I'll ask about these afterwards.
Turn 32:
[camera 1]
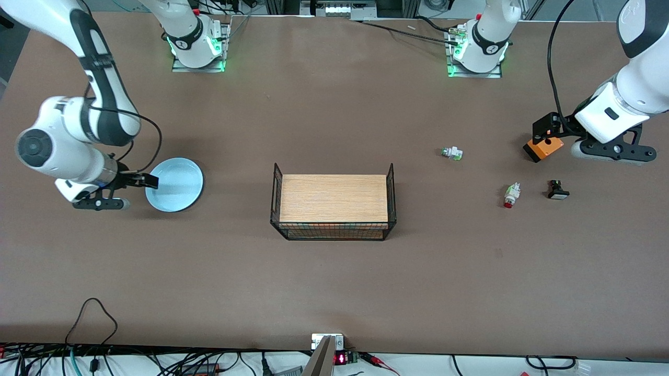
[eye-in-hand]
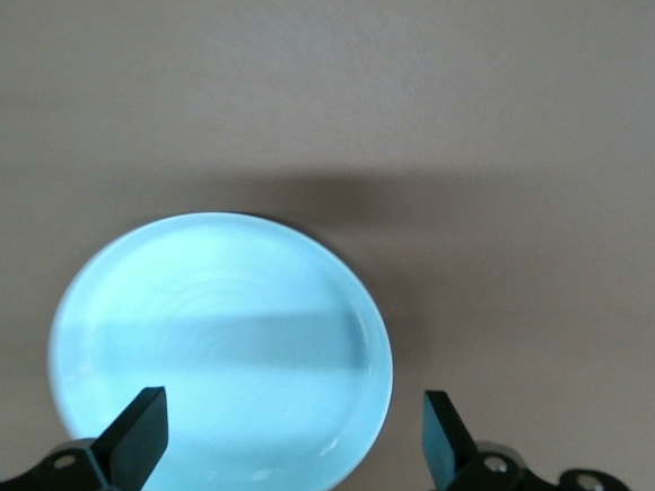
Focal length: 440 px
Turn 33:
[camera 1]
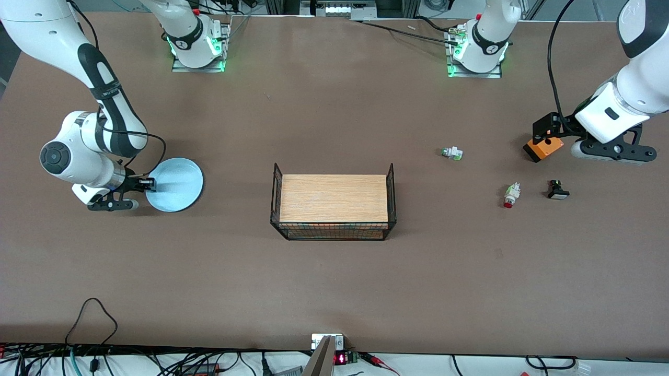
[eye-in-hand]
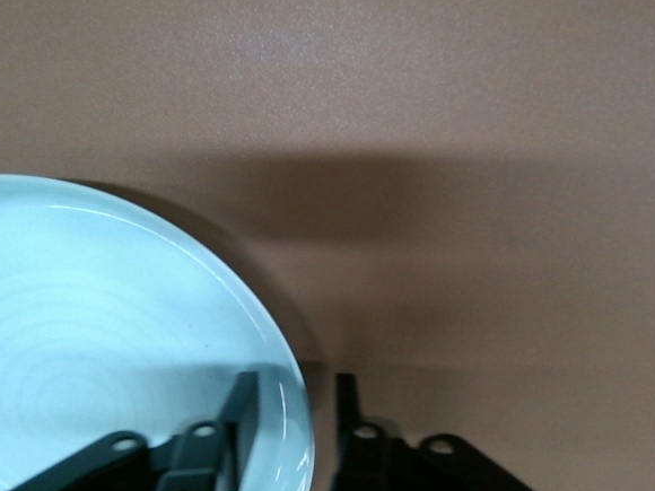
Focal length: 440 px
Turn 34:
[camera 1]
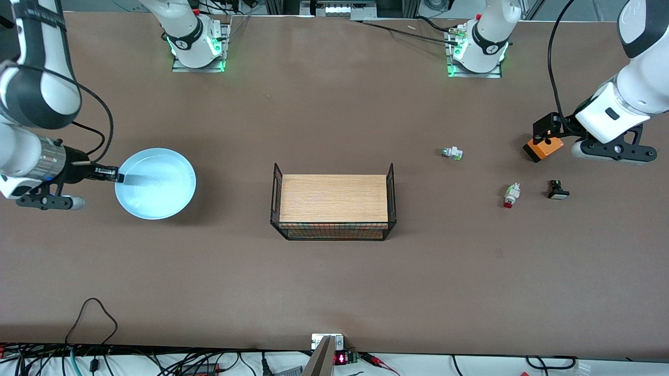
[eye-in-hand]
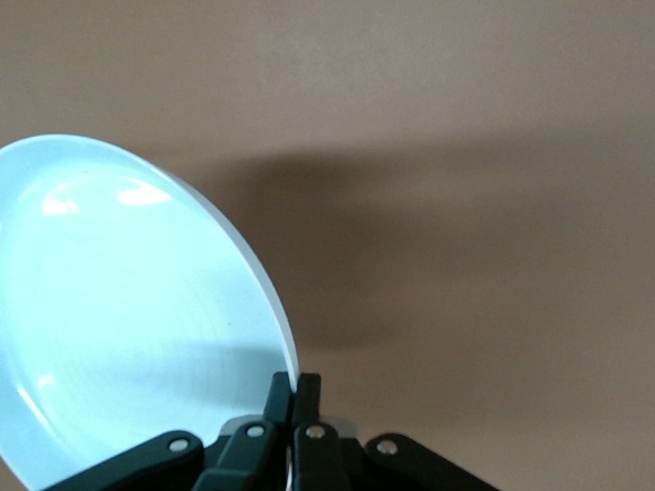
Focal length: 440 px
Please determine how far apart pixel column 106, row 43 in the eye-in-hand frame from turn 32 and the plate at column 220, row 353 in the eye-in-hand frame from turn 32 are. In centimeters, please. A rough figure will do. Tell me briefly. roughly 17 centimeters
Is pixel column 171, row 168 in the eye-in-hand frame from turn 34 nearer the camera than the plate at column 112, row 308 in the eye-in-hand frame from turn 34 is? no
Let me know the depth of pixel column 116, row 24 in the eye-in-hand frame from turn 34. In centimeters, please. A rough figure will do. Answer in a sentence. I'd say 38 centimeters.
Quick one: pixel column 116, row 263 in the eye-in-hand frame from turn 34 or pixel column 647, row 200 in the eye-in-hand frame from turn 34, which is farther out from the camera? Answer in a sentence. That would be pixel column 647, row 200 in the eye-in-hand frame from turn 34.
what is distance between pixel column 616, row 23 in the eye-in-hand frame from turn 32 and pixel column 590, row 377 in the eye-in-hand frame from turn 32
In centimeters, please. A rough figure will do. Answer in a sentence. It's about 19 centimeters.
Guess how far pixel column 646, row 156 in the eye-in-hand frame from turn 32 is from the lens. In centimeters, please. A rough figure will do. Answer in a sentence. I'd estimate 22 centimeters.
